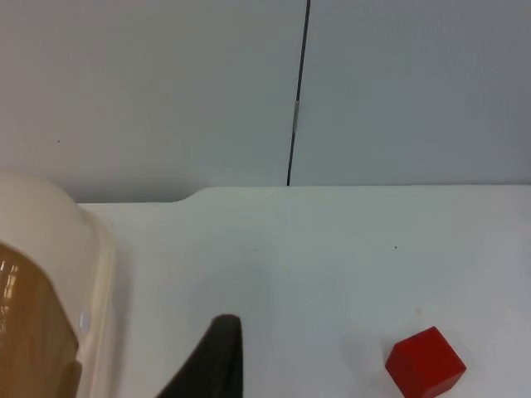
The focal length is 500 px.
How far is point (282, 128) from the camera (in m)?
0.619
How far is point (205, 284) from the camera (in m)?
0.583
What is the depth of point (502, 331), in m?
0.560
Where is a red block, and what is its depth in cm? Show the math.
Position in the image: (425, 361)
Endpoints: (395, 384), (452, 347)
Span in the image = sqrt((452 - 395)^2 + (384 - 347)^2) = 68 px
Actual span: about 6.7 cm
Distance from the camera = focal length * actual span / span in the image = 500 * 6.7 / 68 = 49.3 cm
